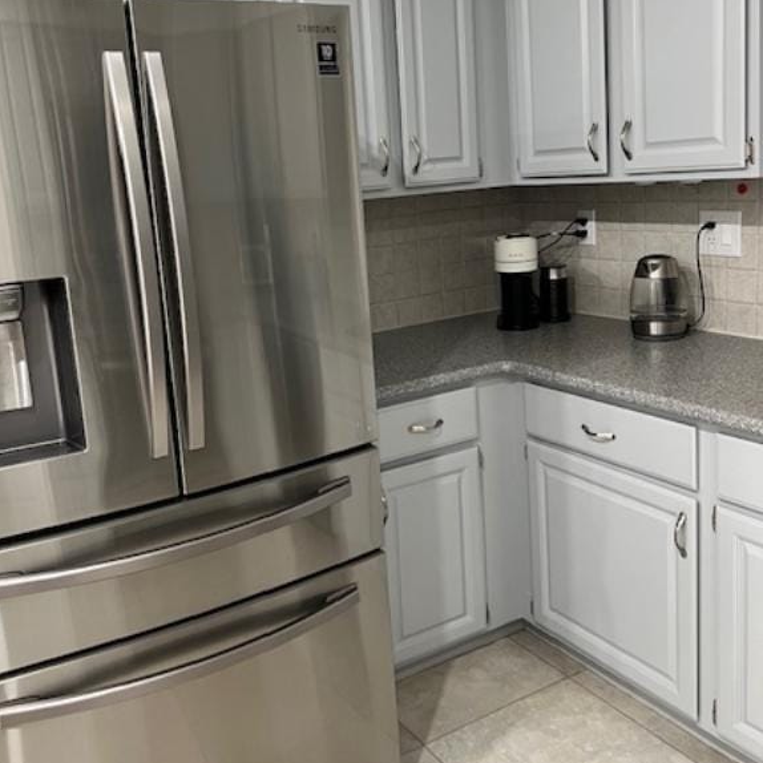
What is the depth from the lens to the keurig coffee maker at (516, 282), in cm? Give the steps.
Edges: (515, 233), (519, 331)
Real size across the view ≈ 31.9 cm
Apparent size = √((519 − 515)² + (331 − 233)²) = 98 px
Focal length ≈ 870 px
Distance = focal length × real size / apparent size = 870 × 31.9 / 98 = 283.2 cm
